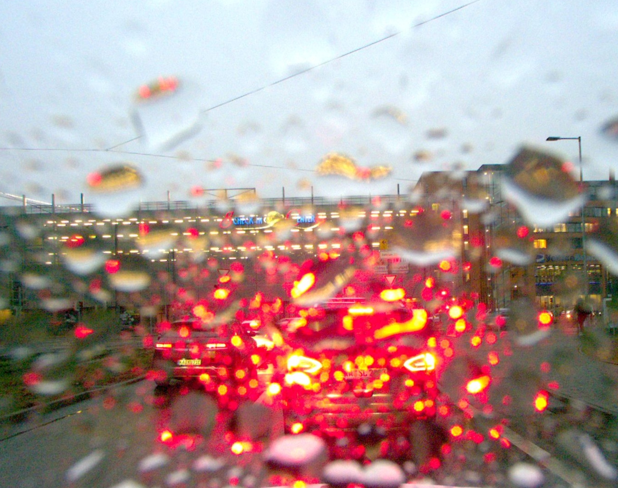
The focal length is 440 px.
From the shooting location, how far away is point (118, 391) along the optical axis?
31.4 ft

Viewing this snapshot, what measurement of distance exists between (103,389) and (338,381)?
693 centimetres

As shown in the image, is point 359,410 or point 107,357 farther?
point 107,357

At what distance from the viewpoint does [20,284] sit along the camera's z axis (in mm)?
42017

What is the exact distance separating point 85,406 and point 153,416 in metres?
1.85

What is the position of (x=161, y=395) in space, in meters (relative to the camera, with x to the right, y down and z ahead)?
(-3.21, 3.29, 9.69)

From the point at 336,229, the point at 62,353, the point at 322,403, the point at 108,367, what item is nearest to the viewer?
the point at 322,403

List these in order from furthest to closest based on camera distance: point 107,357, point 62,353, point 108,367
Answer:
point 62,353 → point 107,357 → point 108,367

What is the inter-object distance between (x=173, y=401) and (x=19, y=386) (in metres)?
3.67

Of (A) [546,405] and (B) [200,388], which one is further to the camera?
(B) [200,388]

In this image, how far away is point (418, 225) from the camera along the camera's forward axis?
2686 cm

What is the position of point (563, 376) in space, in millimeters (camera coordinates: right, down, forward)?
(5501, 2782, 8801)

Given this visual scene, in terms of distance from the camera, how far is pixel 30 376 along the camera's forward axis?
39.5ft

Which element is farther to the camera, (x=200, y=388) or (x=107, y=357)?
(x=107, y=357)

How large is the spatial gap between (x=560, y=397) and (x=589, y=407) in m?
0.99

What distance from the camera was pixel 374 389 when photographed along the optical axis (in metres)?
4.55

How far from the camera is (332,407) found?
14.9 feet

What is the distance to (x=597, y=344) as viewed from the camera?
587 inches

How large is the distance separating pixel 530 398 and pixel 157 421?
764 centimetres

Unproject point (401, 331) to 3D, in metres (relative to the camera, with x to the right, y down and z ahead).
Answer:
(1.02, 0.95, 4.72)

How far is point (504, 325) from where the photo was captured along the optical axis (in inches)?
1402

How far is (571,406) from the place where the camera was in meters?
6.76

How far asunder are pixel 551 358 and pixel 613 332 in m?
10.7
